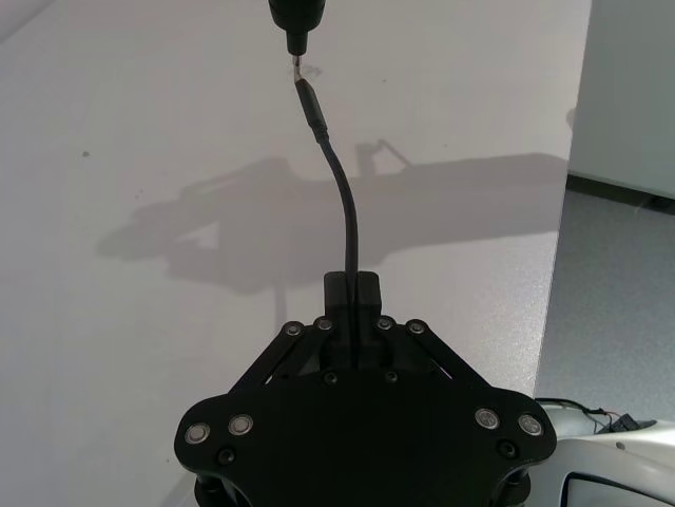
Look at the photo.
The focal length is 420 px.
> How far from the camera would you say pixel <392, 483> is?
8.9 centimetres
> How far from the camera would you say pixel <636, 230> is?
130.3 centimetres
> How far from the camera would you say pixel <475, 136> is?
31.2 centimetres
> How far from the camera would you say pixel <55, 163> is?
32.3 centimetres
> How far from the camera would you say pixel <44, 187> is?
31.0 centimetres
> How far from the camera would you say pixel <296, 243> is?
27.2 centimetres
